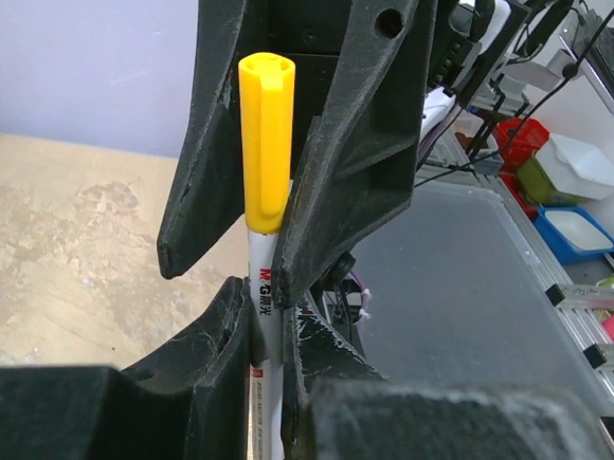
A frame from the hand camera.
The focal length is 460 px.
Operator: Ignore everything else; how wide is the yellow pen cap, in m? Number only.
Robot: 0.011
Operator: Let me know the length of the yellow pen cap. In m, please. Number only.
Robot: 0.042
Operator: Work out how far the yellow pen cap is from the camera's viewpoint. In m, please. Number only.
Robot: 0.095
